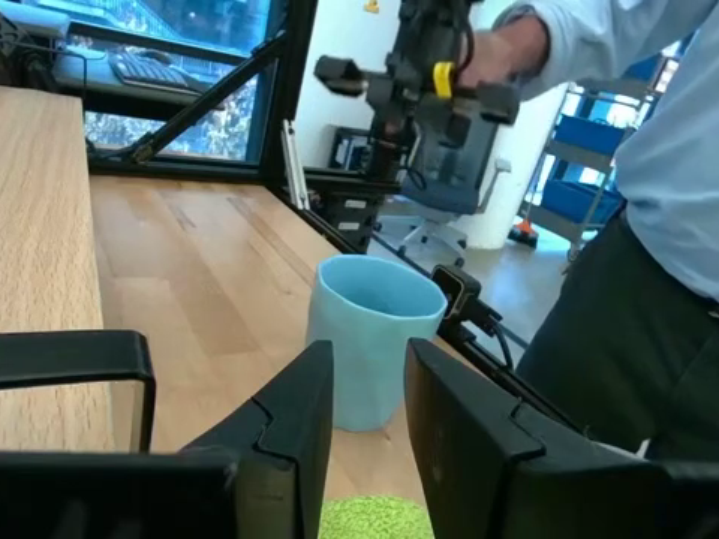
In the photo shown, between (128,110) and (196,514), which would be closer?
(196,514)

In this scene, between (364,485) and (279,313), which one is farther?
(279,313)

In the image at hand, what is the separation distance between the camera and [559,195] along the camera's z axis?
3.598 metres

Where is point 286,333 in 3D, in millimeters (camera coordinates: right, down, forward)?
(-64, 55, 419)

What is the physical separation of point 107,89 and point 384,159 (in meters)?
0.591

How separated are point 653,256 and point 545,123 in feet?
9.478

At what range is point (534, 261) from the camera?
136.55 inches

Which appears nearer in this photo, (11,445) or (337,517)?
(11,445)

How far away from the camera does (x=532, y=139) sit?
3.085m

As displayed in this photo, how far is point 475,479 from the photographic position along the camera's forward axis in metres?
0.068

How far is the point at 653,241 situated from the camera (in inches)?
17.56

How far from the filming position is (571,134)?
3.283 metres

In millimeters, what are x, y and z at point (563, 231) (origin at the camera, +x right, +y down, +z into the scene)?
(1449, -271, 3571)

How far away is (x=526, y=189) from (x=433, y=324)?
320.8cm

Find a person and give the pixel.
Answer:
(679, 195)

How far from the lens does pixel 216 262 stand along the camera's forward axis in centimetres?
50.1

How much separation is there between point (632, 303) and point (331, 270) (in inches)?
11.85

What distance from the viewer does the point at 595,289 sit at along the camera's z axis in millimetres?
496
